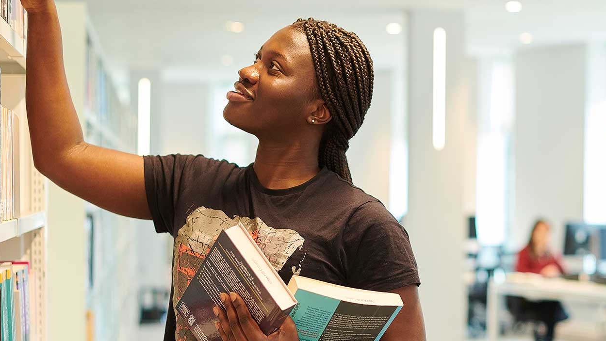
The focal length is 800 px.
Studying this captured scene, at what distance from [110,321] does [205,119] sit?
329 inches

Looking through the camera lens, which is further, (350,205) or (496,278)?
(496,278)

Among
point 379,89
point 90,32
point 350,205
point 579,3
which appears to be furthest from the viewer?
point 379,89

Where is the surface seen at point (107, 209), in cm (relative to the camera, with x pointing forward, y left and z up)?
(144, 35, -7)

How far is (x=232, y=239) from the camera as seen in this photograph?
1093 millimetres

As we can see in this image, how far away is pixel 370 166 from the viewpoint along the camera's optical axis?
11455mm

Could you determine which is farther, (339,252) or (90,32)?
(90,32)

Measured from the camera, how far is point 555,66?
29.2 feet

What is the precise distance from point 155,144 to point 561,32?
5.12 meters

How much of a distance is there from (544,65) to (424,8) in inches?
114

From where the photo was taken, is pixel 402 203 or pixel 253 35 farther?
pixel 402 203

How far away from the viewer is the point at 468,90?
22.5 feet

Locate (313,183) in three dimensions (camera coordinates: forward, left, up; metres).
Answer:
(1.41, -0.02, -0.02)

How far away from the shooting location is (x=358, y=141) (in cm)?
1144

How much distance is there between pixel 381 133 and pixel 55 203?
344 inches

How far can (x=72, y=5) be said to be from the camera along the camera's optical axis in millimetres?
3001

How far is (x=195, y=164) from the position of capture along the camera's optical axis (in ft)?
4.88

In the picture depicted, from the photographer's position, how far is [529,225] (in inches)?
361

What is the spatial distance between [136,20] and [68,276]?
5242 mm

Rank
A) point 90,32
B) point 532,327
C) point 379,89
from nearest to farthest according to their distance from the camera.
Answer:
point 90,32 < point 532,327 < point 379,89

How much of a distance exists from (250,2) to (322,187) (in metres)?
5.43

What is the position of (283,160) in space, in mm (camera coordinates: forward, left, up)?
(1434, 35, 17)

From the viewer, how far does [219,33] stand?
8482 mm
